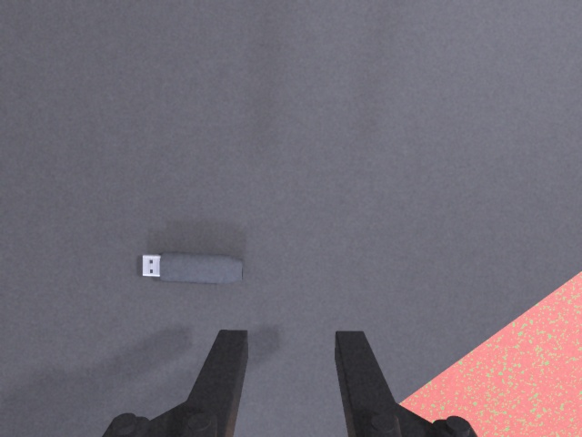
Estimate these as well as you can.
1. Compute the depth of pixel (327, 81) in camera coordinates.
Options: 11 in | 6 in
6 in
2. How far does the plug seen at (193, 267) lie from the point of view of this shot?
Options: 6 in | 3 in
6 in
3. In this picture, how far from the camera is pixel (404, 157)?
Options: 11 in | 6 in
6 in
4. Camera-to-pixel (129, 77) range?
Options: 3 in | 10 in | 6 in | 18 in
6 in
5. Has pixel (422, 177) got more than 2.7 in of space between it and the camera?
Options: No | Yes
Yes
